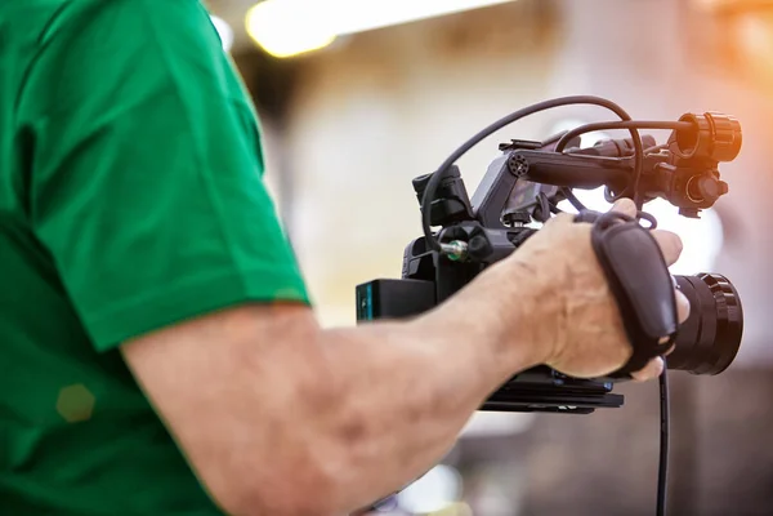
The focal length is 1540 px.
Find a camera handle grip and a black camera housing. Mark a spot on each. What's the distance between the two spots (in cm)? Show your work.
Camera handle grip: pixel (635, 285), depth ~ 99.0 cm
Black camera housing: pixel (537, 199), depth ~ 117.6 cm
Difference in the image plane ~ 7.7 cm
Depth difference = 117.6 - 99.0 = 18.6 cm
Total distance = sqrt(difference in the image plane**2 + depth difference**2) = sqrt(7.7**2 + 18.6**2) = 20.1 cm
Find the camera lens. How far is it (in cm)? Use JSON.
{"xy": [707, 325], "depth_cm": 116.6}
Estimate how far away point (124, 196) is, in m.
0.853
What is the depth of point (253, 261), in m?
0.859
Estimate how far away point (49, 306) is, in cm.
89.5
